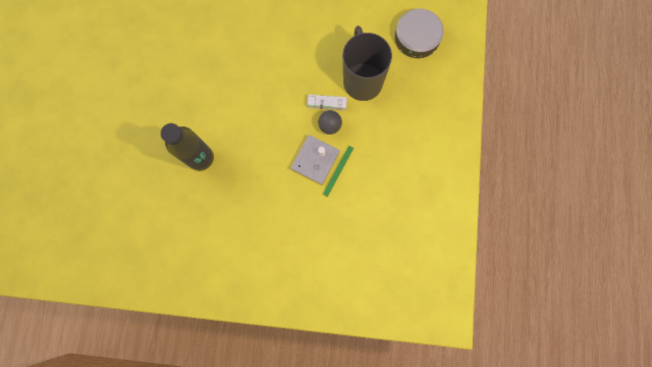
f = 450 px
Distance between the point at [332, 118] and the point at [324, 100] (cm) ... 5
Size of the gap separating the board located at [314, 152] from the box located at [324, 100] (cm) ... 5
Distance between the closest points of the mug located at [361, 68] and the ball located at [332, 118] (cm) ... 4
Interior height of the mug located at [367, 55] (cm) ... 10
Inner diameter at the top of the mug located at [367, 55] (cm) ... 8
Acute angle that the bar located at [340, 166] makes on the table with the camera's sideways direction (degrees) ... 62
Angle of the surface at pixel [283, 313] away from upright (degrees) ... 90
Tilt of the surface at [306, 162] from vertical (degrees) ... 89
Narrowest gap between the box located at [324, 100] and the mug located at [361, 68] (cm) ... 1
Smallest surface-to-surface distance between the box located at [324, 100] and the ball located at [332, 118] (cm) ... 1
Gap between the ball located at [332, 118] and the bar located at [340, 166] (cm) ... 3
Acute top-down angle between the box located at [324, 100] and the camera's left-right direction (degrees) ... 5
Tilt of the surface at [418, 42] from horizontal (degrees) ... 1
